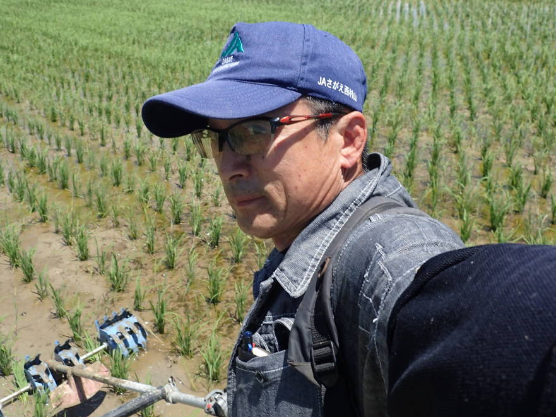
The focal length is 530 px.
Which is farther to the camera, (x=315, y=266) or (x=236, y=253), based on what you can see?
(x=236, y=253)

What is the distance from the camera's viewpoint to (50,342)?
9.10ft

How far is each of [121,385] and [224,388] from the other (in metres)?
0.55

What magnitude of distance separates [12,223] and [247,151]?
10.5 feet

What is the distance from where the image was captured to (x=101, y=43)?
9630mm

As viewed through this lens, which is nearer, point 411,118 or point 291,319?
point 291,319

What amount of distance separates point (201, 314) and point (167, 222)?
44.4 inches

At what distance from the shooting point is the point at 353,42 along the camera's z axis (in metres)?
9.14

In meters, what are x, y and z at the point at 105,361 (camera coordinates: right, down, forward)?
(-0.85, 0.75, 2.63)

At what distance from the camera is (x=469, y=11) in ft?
40.2

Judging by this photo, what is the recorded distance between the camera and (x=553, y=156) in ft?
14.8

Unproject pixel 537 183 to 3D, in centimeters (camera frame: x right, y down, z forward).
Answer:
(198, -19, 411)

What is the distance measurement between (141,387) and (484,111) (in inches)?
193

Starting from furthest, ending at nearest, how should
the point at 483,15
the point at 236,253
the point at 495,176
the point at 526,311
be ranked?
the point at 483,15
the point at 495,176
the point at 236,253
the point at 526,311

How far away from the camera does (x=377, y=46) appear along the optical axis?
8.98 meters

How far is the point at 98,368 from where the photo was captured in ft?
8.11

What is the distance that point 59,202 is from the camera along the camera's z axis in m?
4.18

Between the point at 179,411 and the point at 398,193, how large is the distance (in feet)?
5.54

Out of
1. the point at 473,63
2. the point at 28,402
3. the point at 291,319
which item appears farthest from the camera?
the point at 473,63

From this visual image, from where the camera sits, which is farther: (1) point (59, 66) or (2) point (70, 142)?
(1) point (59, 66)

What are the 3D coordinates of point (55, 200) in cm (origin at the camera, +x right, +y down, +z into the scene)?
(-179, -7, 425)

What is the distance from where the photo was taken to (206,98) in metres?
1.18

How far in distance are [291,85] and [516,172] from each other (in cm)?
327
